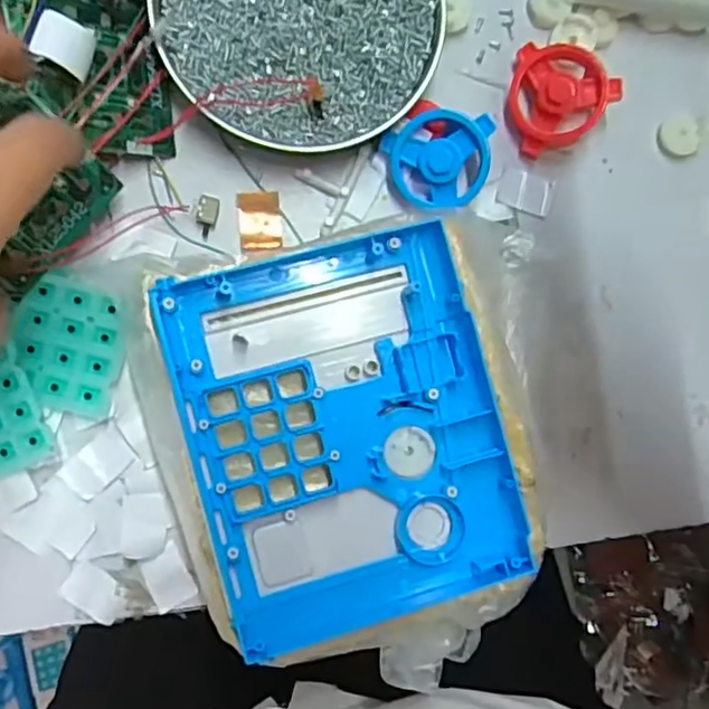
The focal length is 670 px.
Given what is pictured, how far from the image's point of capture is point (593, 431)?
1.144 feet

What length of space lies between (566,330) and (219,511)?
0.649 ft

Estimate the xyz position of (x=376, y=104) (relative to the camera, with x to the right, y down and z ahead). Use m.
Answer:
(0.011, -0.123, 0.331)

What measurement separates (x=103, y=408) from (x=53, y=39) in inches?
6.38

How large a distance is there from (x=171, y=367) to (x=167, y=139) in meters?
0.12

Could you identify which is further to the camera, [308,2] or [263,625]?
[308,2]

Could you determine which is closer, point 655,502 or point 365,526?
point 365,526

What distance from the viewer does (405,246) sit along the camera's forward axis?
1.000 feet

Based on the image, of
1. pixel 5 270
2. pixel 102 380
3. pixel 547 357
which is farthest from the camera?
pixel 547 357

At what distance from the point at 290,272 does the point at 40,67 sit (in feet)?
0.45

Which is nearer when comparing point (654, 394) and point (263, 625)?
point (263, 625)

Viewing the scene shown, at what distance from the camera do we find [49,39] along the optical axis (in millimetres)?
282

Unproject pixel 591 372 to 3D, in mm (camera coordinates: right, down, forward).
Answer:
(125, 10, 354)

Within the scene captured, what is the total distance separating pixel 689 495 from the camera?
352 mm

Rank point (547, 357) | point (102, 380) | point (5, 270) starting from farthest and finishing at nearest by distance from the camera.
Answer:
point (547, 357)
point (102, 380)
point (5, 270)

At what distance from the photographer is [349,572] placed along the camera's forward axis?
0.987 feet

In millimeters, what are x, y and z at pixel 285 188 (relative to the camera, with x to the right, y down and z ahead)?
(-35, -84, 339)

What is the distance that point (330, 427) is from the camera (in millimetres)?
299

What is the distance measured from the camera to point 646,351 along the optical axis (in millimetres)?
354

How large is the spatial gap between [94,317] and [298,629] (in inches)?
6.58

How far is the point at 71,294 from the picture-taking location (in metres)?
0.30

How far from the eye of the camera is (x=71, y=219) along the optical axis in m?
0.30

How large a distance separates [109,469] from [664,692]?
3.170ft
